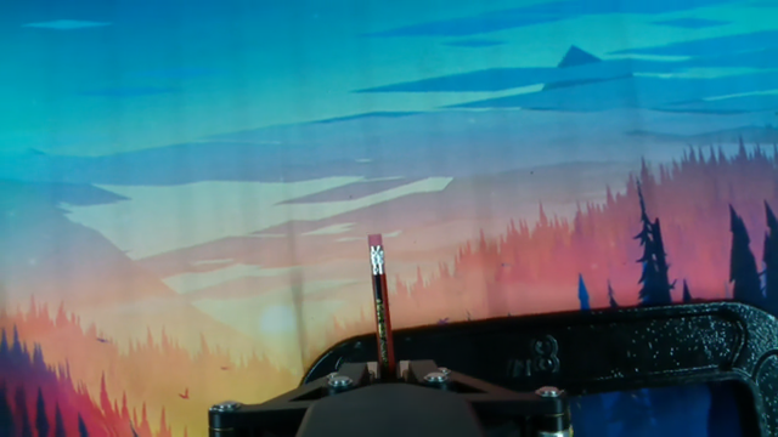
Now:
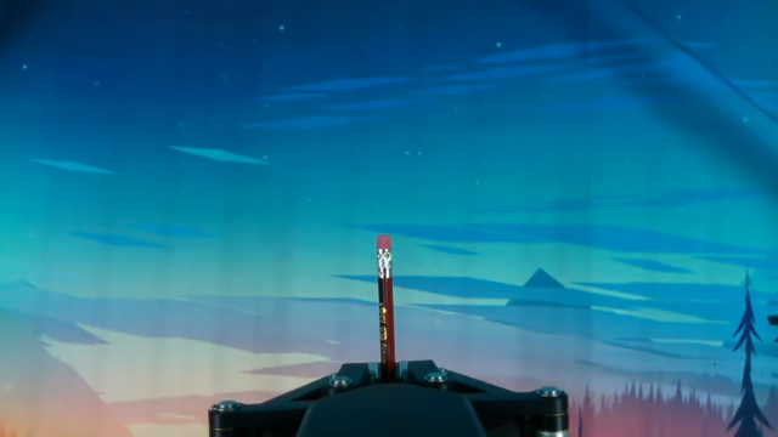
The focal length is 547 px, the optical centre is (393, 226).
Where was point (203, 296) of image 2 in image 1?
[221, 135]
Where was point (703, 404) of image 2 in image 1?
[770, 158]
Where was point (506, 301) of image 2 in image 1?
[541, 86]
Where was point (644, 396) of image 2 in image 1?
[706, 159]
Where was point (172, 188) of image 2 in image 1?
[171, 29]
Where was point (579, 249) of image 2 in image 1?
[610, 18]
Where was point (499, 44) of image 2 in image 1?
out of view
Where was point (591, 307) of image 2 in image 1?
[633, 75]
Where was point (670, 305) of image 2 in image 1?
[716, 60]
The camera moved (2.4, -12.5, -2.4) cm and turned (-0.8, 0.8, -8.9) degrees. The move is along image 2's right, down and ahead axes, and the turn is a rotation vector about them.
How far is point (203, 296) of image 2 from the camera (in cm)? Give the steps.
Same point in image 1: (221, 135)
Lens distortion: small
Corrected for the turn = (221, 135) rotated by (0.8, -0.8, 8.9) degrees = (229, 100)
Parallax in y = 100 - 296 = -196 px
Pixels from centre = 100 - 226 = -126 px
Depth = (focal length * move down - pixels from centre * move ahead) / parallax = (547 * (-12.5) - (-126) * (-2.4)) / (-196) = (-6837.5 - 302.4) / (-196) = -7139.9 / (-196) = 36.4 cm
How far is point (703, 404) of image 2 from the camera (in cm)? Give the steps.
Same point in image 1: (770, 158)
Lens distortion: small
Corrected for the turn = (770, 158) rotated by (0.8, -0.8, 8.9) degrees = (766, 209)
Parallax in y = 209 - 404 = -195 px
Pixels from centre = 209 - 226 = -17 px
Depth = (focal length * move down - pixels from centre * move ahead) / parallax = (547 * (-12.5) - (-17) * (-2.4)) / (-195) = (-6837.5 - 40.8) / (-195) = -6878.3 / (-195) = 35.3 cm
